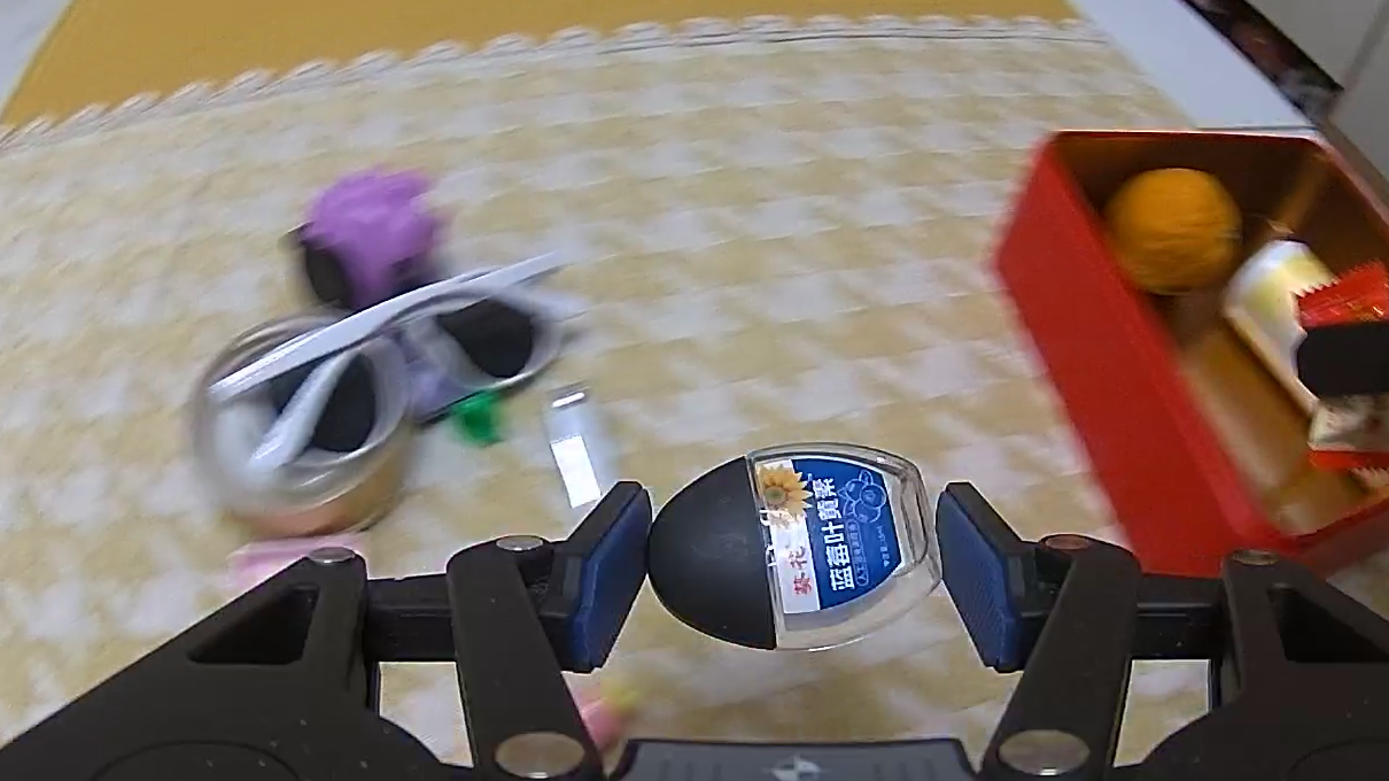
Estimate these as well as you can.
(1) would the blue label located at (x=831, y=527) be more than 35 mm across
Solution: no
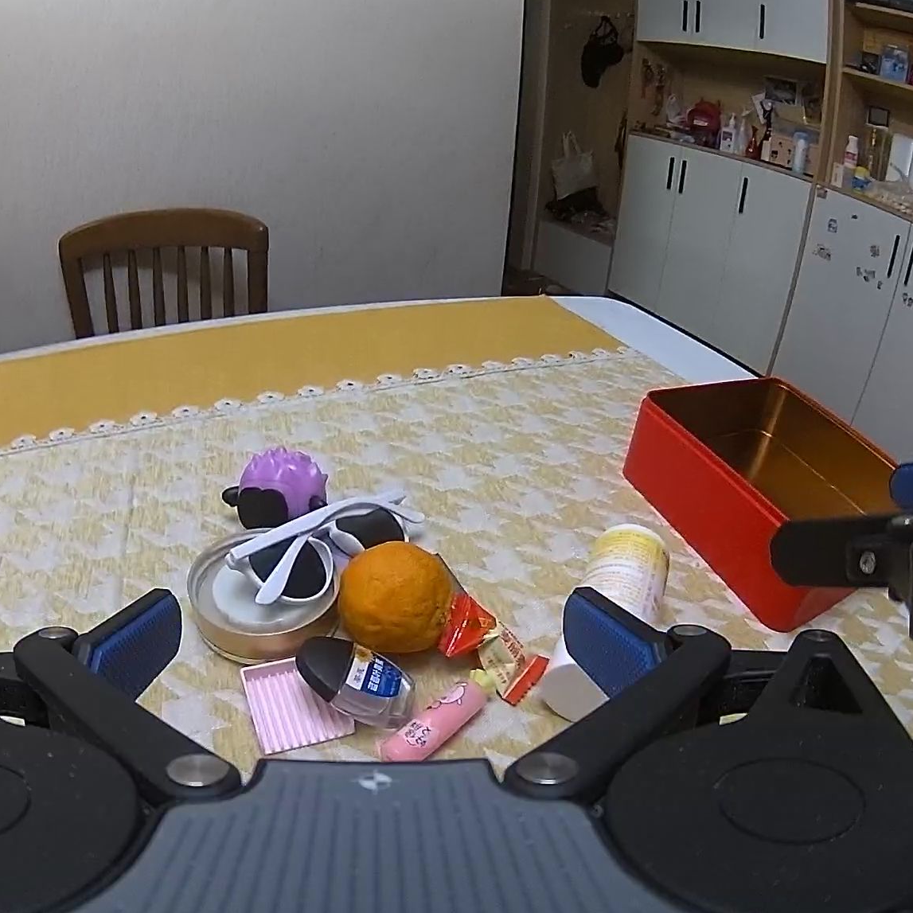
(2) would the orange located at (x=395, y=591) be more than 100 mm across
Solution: no
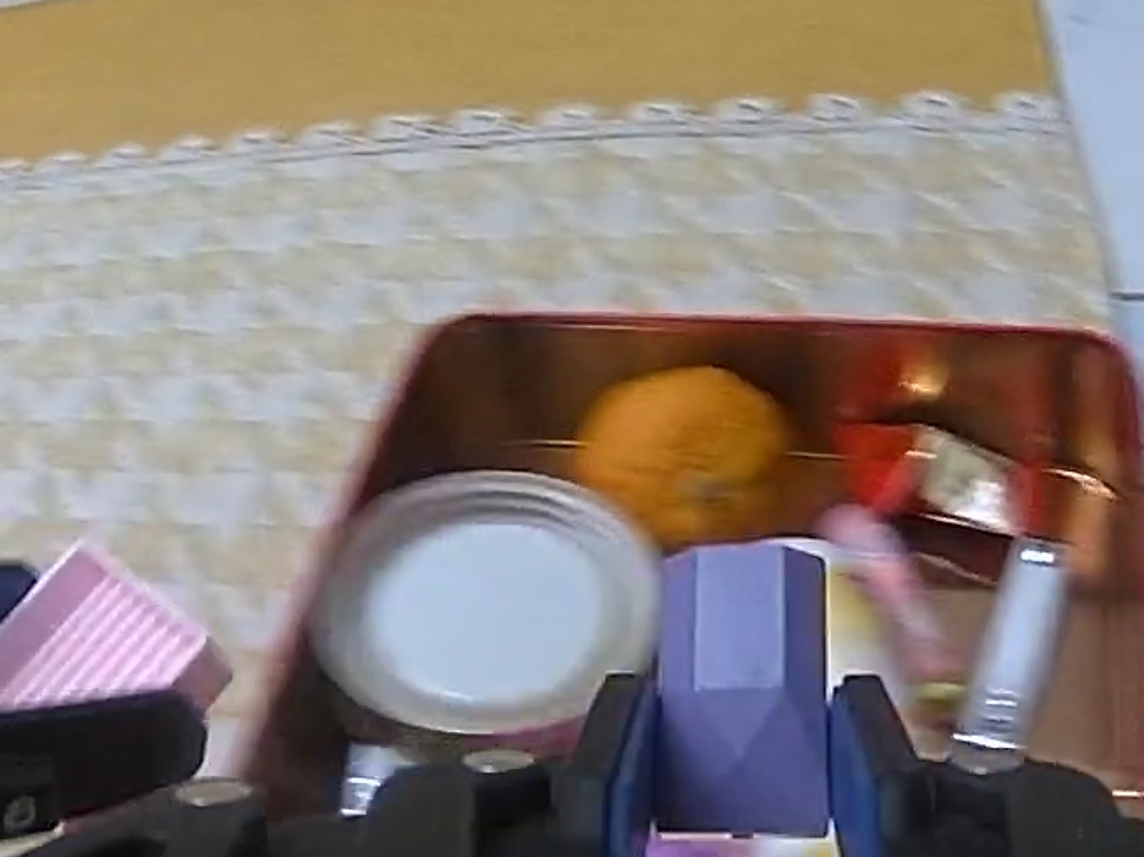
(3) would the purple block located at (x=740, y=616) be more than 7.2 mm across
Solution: yes
